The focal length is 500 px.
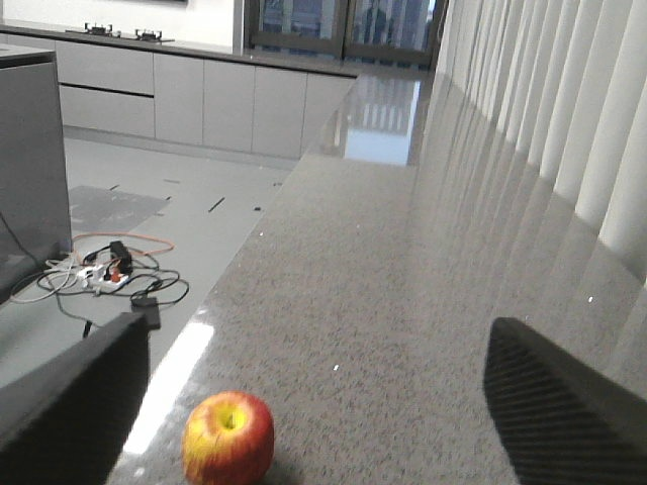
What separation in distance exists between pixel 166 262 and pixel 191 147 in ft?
5.606

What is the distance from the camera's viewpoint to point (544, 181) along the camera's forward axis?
1.324 metres

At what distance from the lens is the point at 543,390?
9.7 centimetres

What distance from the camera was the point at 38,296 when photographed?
203.7 centimetres

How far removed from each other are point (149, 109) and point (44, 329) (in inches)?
92.30

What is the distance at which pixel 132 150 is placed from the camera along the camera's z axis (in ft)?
12.809

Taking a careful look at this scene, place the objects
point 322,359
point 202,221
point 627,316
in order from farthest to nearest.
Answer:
point 202,221 > point 627,316 > point 322,359

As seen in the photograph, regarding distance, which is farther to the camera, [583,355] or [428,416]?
[583,355]

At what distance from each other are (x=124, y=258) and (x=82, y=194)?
103.1cm

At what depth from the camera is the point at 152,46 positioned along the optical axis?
3610 mm

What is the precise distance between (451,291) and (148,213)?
245.6 cm

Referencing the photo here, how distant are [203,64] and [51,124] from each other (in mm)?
1739

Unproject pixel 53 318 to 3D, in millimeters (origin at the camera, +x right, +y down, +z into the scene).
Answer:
(-1033, 354, 1920)

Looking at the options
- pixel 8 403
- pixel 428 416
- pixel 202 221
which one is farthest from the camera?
pixel 202 221

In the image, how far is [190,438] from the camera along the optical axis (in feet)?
1.205

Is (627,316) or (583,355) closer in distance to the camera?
(583,355)

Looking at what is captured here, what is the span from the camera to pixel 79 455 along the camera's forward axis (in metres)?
0.091

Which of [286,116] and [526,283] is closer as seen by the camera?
[526,283]

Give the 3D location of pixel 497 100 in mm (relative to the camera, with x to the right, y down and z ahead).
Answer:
(690, -501, 2005)

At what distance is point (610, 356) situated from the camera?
2.035 feet

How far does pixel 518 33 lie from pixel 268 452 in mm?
1823

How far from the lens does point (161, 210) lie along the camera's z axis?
2.932 meters

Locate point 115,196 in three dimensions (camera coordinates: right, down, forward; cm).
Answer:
(-126.5, -17.9, 304.8)
